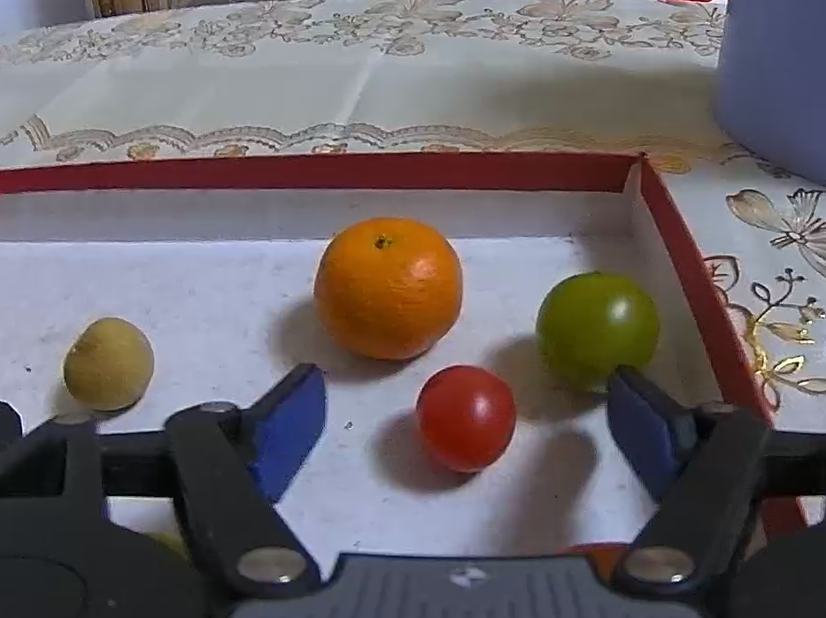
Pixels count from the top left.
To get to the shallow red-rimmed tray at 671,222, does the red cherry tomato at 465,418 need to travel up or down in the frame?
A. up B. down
A
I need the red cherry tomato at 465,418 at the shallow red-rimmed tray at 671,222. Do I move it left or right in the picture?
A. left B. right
B
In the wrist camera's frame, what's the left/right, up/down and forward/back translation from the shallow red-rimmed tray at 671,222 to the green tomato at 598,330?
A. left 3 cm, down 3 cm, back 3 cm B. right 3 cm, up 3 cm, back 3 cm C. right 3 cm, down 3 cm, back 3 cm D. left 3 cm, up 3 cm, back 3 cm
A
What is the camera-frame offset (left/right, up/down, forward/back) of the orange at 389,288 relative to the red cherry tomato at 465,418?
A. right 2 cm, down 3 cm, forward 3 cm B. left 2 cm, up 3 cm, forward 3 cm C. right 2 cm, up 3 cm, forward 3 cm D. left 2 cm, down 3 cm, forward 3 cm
B
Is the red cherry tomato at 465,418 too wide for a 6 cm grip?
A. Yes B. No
B
